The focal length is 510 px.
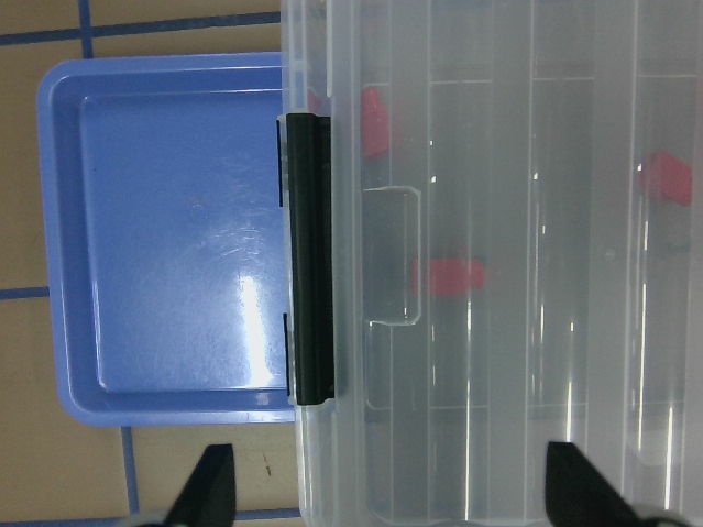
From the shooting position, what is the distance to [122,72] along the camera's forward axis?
1.482 feet

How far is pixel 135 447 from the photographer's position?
0.503m

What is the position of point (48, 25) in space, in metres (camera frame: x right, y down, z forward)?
(-0.284, -0.223, 0.477)

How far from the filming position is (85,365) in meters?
0.489

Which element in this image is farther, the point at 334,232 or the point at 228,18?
the point at 228,18

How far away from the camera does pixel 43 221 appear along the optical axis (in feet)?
1.605

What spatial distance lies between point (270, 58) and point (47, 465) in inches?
17.78

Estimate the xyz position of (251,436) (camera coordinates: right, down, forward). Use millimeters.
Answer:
(-98, 169, 498)

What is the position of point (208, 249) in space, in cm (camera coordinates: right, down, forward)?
(-13.6, -1.4, 48.5)

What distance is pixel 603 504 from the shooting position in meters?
0.112

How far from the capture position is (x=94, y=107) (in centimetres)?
47.7

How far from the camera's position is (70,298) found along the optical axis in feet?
1.554

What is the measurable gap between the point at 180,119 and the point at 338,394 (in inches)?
12.06

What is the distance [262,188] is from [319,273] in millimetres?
196

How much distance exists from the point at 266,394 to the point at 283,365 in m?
0.032

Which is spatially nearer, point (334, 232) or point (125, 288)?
point (334, 232)

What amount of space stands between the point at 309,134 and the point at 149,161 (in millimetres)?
242

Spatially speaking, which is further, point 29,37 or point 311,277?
point 29,37

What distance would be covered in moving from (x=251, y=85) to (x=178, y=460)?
0.368 meters

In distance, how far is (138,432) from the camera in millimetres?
501

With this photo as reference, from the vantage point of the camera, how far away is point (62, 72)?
0.455 meters
